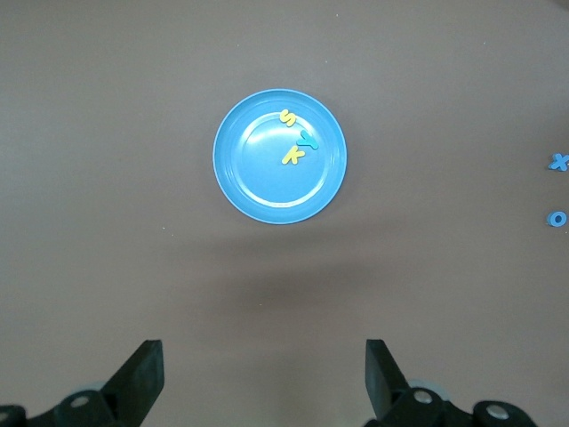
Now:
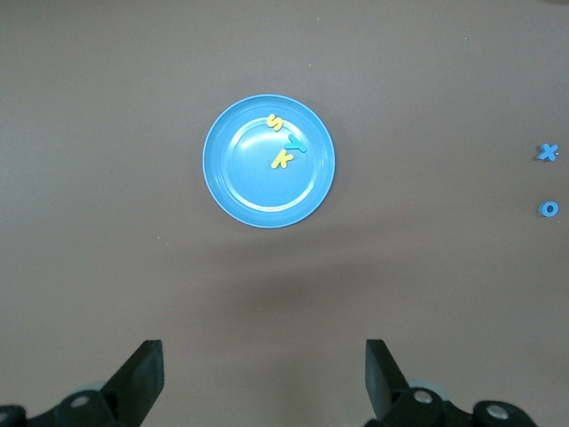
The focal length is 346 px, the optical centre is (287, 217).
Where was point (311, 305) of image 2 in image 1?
[314, 303]
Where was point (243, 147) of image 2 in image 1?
[254, 141]
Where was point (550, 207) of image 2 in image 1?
[559, 217]
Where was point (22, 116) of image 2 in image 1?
[32, 97]
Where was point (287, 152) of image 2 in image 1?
[299, 148]
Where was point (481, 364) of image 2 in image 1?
[480, 370]
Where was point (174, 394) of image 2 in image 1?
[172, 386]
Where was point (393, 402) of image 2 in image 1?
on the gripper
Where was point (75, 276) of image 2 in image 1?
[77, 262]
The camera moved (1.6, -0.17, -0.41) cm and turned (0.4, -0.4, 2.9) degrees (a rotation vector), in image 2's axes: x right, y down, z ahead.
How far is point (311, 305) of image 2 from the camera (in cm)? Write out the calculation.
In image 1: (314, 303)
Lens distortion: small
Corrected for the turn = (314, 303) rotated by (-0.4, 0.4, -2.9) degrees = (321, 304)
Shift in x = 321 - 311 = 10 px
Pixels from centre = 321 - 287 = 34 px
Depth = (focal length * move right - pixels from centre * move ahead) / shift = (346 * 1.6 - 34 * (-0.41)) / 10 = (553.6 - (-13.94)) / 10 = 567.54 / 10 = 56.8 cm
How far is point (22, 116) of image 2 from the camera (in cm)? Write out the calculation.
In image 1: (32, 97)
Lens distortion: small
Corrected for the turn = (32, 97) rotated by (-0.4, 0.4, -2.9) degrees = (31, 113)
Shift in x = 31 - 22 = 9 px, too small to triangulate
Depth ~ 52.6 cm
